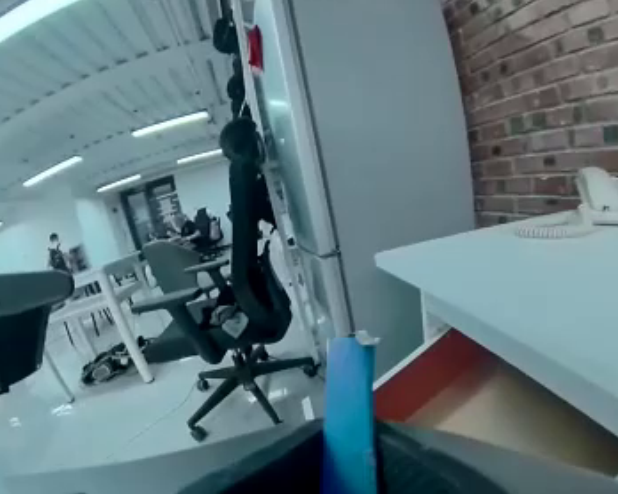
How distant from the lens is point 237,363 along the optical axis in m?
1.118

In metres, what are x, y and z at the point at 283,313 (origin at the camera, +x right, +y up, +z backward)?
(-0.102, -0.251, -1.002)

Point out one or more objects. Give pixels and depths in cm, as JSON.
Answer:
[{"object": "small flat packet", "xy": [348, 454], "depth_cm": 8.1}]

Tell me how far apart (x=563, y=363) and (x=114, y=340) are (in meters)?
3.165

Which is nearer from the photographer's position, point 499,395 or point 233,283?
point 499,395

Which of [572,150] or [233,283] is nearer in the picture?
[572,150]

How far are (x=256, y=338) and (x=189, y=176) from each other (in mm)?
4197

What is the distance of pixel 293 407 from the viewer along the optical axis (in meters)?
1.013

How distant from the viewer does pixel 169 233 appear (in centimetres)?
444.7

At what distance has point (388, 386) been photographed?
33.7 centimetres

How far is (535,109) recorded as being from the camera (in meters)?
0.537

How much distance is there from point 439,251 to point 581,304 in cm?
19.4

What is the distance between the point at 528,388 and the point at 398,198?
21.99 inches

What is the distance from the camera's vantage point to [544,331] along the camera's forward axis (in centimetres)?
12.0

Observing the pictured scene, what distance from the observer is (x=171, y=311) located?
804 millimetres

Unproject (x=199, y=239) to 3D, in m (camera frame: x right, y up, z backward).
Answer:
(-1.843, 0.162, -4.481)

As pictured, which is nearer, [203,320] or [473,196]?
[473,196]

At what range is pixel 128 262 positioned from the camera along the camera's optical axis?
1.644 metres
